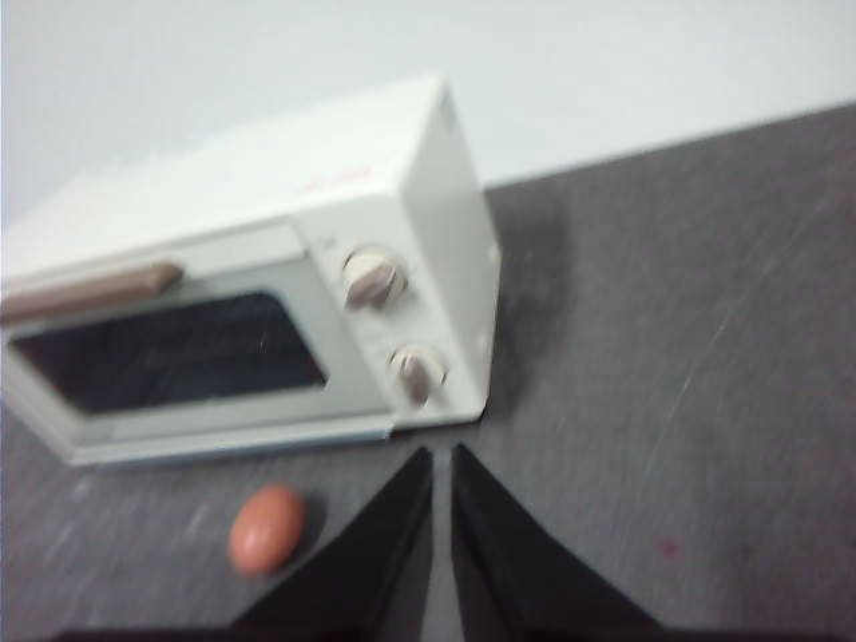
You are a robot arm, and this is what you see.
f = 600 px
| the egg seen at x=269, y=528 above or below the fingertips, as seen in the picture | below |
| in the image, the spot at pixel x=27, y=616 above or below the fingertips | below |
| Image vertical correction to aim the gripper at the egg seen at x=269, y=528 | down |
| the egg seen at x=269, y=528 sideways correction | 106 mm to the left |
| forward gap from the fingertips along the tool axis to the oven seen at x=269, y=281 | 239 mm |
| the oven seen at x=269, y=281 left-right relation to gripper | left |
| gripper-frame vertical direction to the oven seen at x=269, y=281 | down |
